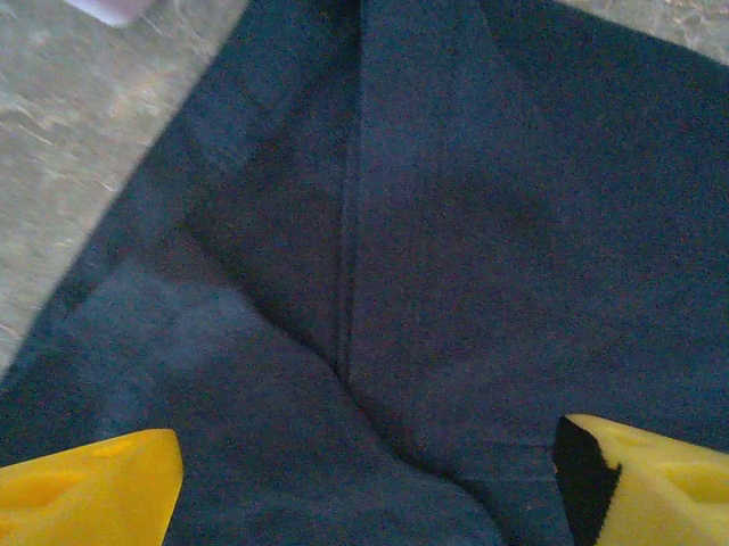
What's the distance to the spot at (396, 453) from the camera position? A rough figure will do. Approximately 16 centimetres.
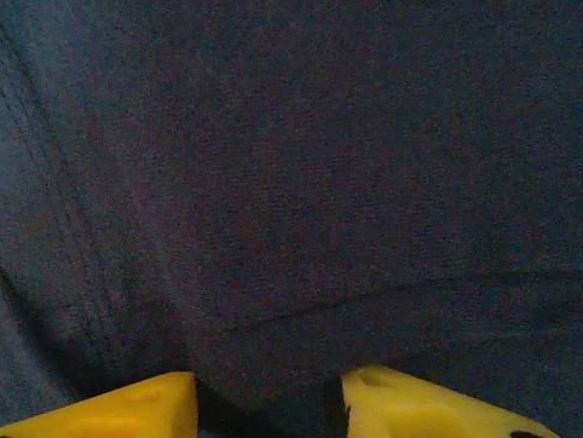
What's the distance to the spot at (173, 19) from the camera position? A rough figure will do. Approximately 8 centimetres.
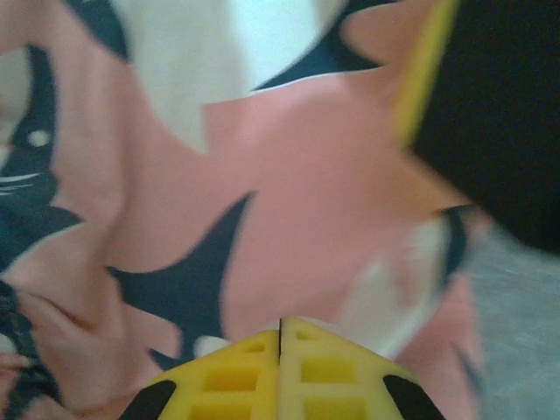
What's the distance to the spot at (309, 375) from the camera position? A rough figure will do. Approximately 7 centimetres.
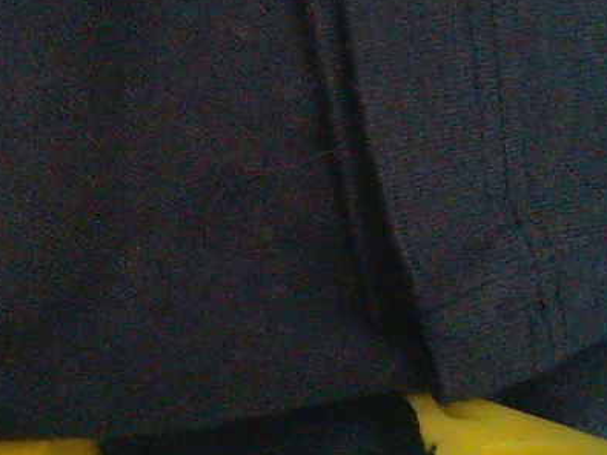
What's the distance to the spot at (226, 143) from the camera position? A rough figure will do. Approximately 9 centimetres.
